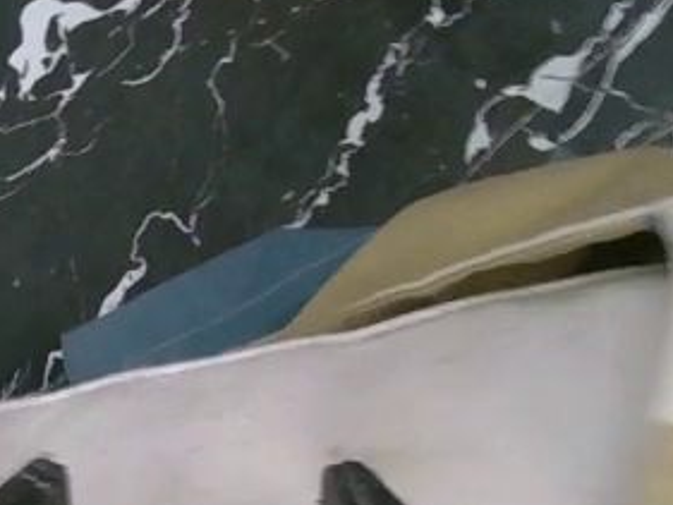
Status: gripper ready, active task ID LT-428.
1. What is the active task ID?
LT-428
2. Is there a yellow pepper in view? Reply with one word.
No
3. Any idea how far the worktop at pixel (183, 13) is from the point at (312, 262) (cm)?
approx 10.5 cm
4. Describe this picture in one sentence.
A pale item with a tan part and a blue piece behind it lies on a dark marbled surface, with dark gripper tips at the bottom edge.
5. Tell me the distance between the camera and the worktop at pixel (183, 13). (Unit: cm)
38.3 cm from the camera.
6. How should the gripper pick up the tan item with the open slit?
Pinch it gently by an edge, as it looks thin and flexible.
